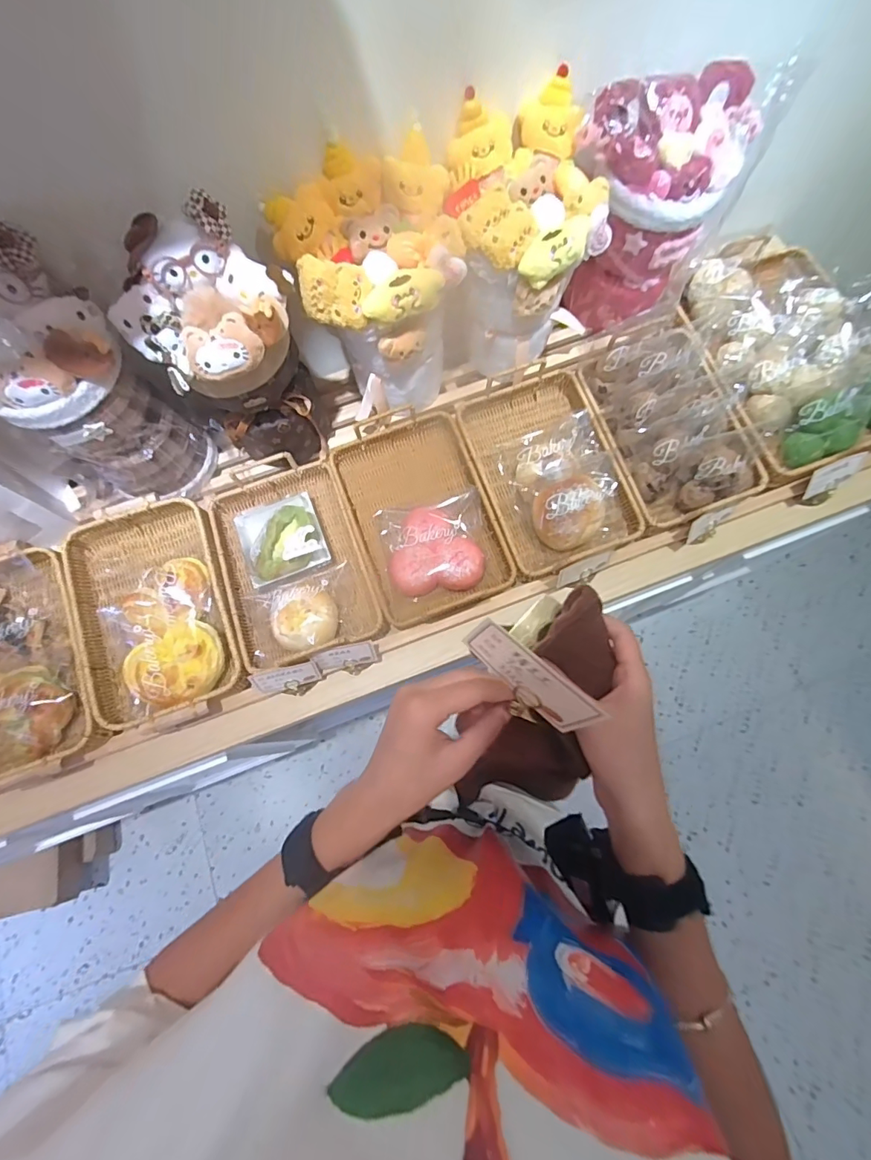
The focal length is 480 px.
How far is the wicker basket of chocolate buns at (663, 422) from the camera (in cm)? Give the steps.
Edge pixels: (635, 330), (713, 507)
Physical size ≈ 29.2 cm
Size in pixels = √((713 - 635)² + (507 - 330)²) = 193 px
Depth = focal length · physical size / size in pixels = 480 · 29.2 / 193 = 72.6 cm
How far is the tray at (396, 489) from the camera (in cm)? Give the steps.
Edge pixels: (385, 429), (459, 610)
Physical size ≈ 29.6 cm
Size in pixels = √((459 - 385)² + (610 - 429)²) = 196 px
Depth = focal length · physical size / size in pixels = 480 · 29.6 / 196 = 72.5 cm
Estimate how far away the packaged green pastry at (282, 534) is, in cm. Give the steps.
Edge pixels: (243, 554), (321, 526)
Physical size ≈ 12.4 cm
Size in pixels = √((321 - 243)² + (554 - 526)²) = 83 px
Depth = focal length · physical size / size in pixels = 480 · 12.4 / 83 = 71.7 cm
